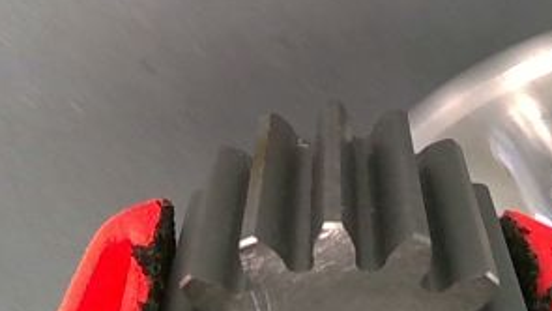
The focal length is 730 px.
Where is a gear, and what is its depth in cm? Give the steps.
Pixel: (345, 293)
Endpoints: (166, 303), (518, 293)
Span in pixels = √((518 − 166)² + (303 − 293)²) = 352 px
Physical span ≈ 3.8 cm
Depth = focal length × physical span ÷ span in pixels = 730 × 3.8 ÷ 352 = 7.9 cm
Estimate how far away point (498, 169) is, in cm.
14.1
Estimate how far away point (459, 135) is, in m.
0.139
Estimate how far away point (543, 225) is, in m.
0.084
